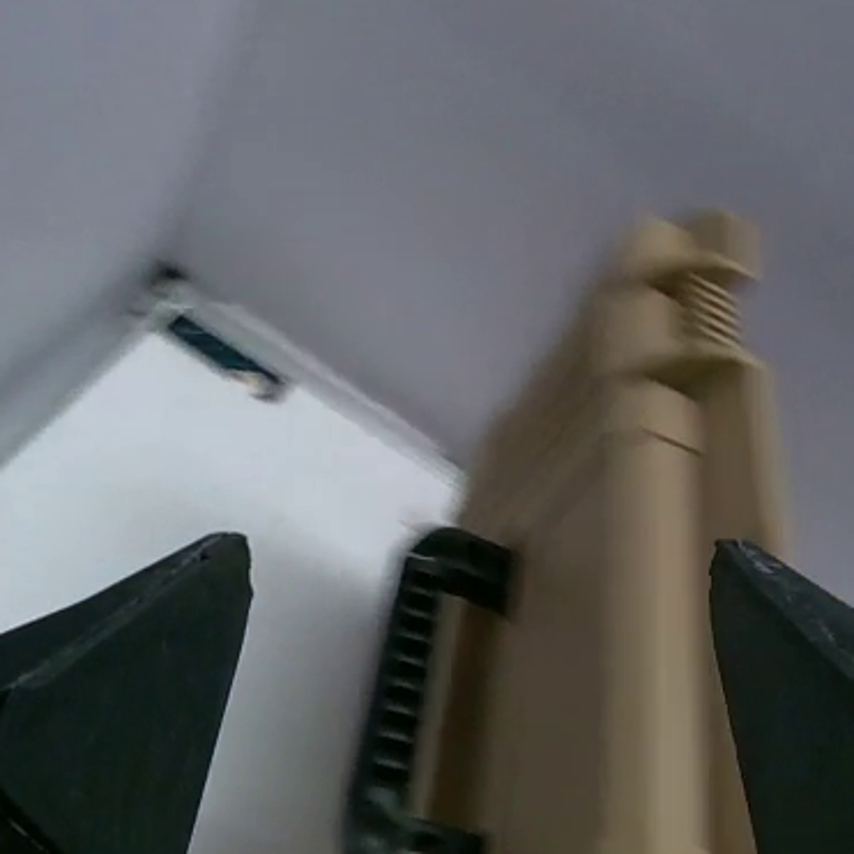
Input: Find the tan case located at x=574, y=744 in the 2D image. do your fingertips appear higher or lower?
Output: In the 2D image, the fingertips appear higher than the tan case located at x=574, y=744.
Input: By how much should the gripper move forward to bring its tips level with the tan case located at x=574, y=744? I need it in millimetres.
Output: Looks like 17 millimetres.
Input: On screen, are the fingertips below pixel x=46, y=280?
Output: Yes.
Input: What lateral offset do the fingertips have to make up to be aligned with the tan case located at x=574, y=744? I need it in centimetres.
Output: Close to 2.4 centimetres right.
